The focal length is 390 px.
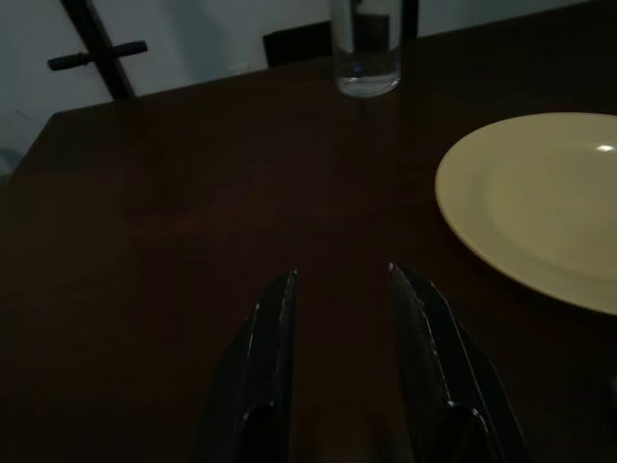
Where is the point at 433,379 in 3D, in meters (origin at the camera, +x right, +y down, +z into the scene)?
(0.022, 0.027, 0.072)

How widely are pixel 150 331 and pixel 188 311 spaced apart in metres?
0.025

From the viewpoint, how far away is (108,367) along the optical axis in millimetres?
226

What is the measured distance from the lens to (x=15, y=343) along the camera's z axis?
0.247 meters

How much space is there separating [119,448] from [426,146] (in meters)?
0.309

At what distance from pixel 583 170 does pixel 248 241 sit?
25.7 cm

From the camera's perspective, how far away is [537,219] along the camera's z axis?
10.46 inches

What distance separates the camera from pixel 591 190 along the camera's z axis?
0.910 feet

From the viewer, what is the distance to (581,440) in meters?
0.169

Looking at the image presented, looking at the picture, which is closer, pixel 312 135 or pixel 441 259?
pixel 441 259

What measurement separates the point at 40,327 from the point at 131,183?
0.156m

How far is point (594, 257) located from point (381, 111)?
24.1 centimetres

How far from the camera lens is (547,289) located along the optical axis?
0.209 metres

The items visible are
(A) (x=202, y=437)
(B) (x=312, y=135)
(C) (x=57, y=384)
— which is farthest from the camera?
(B) (x=312, y=135)

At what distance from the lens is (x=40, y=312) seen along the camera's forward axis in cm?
26.4

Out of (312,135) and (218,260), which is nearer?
(218,260)

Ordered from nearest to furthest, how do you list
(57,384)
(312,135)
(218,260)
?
(57,384), (218,260), (312,135)

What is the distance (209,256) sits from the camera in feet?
0.928

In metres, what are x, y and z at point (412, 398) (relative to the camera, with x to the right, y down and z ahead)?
(0.021, 0.035, 0.081)

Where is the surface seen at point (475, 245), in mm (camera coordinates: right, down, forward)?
(100, 8, 238)

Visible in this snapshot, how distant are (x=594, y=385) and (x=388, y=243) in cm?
13.2

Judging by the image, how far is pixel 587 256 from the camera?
0.780ft

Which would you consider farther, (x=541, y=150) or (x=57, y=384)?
(x=541, y=150)
